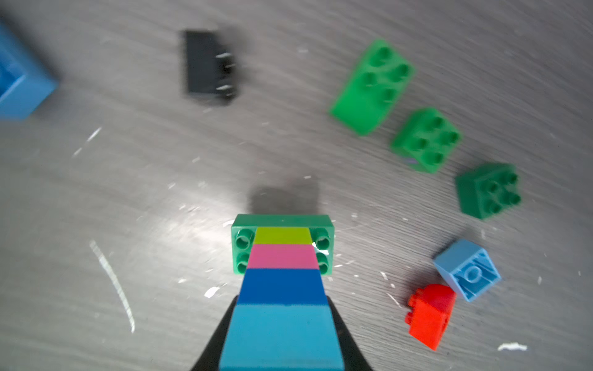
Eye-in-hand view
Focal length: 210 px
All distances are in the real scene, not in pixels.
From the spot at pixel (511,178) to the spot at pixel (394,313) it is 13.8 centimetres.
From the spot at pixel (364,262) to the spot at pixel (52,69) it is 26.0 centimetres.
From the spot at pixel (438,148) to the spot at pixel (498,123) it is 7.0 centimetres.
From the viewpoint of this photo, the spot at pixel (364,262) is 17.9 centimetres away.
